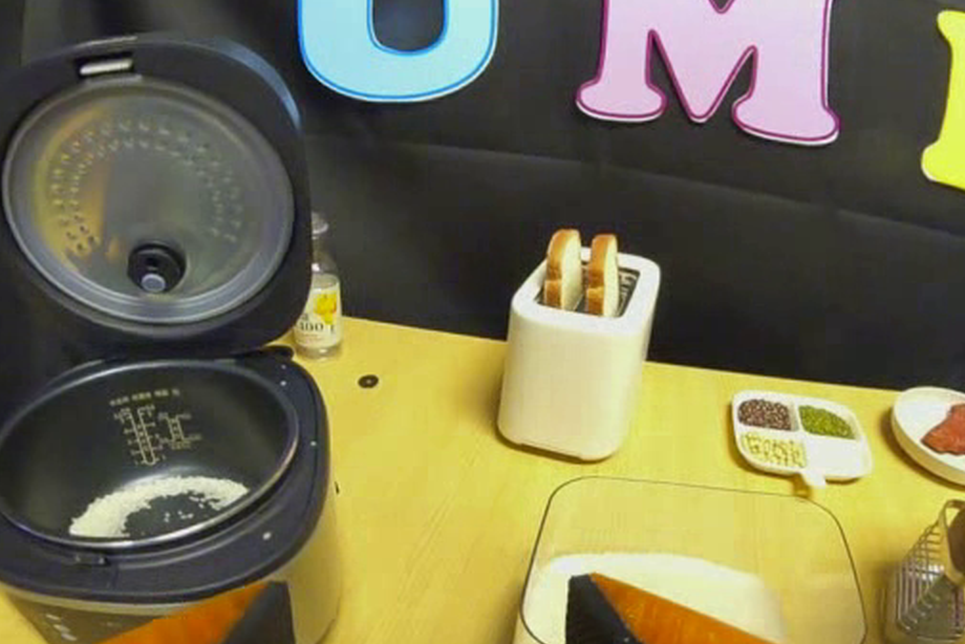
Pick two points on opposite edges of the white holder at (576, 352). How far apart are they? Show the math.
Real size ≈ 13.2 cm
Edges: (506, 339), (645, 364)
Apparent size = √((645 − 506)² + (364 − 339)²) = 141 px
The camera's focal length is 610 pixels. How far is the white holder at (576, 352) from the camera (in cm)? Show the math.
Depth = focal length × real size / apparent size = 610 × 13.2 / 141 = 57.1 cm
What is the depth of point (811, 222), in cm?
70.5
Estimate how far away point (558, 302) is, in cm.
56.3
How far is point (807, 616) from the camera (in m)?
0.329
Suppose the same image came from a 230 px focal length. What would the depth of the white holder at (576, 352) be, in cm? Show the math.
Depth = focal length × real size / apparent size = 230 × 13.2 / 141 = 21.5 cm
